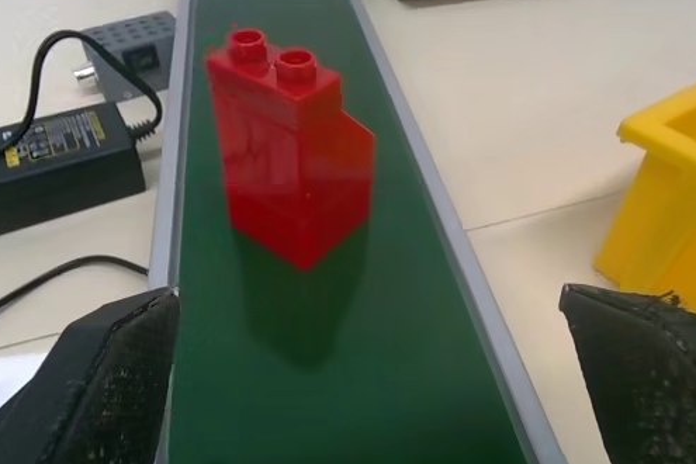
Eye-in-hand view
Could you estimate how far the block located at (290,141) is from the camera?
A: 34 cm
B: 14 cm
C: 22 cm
B
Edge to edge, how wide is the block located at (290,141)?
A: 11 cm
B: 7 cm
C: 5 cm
C
